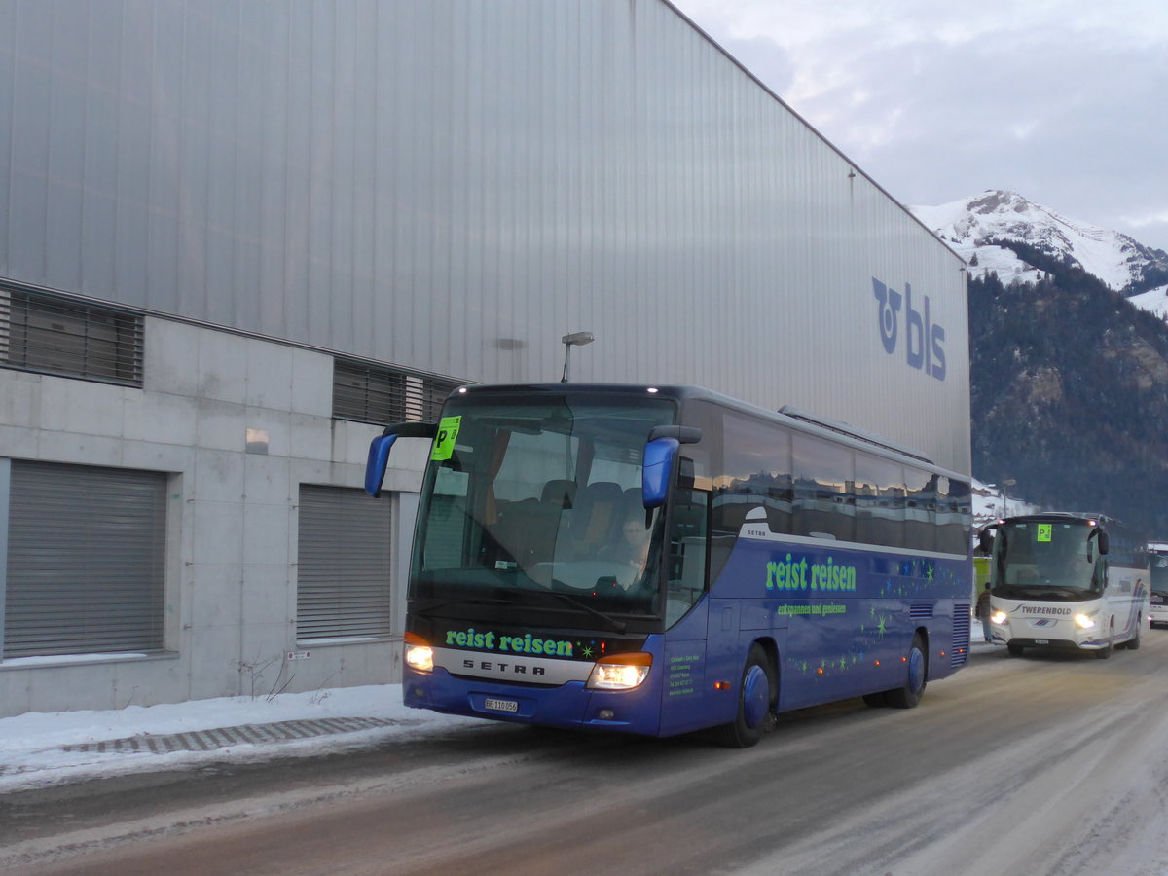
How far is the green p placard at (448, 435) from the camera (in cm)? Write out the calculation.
Opposite edges: (452, 416), (439, 461)
Real size ≈ 40.3 cm
Size in the image = √((452 − 439)² + (461 − 416)²) = 47 px
Focal length ≈ 1140 px
Depth = focal length × real size ÷ size in the image = 1140 × 40.3 ÷ 47 = 977.5 cm
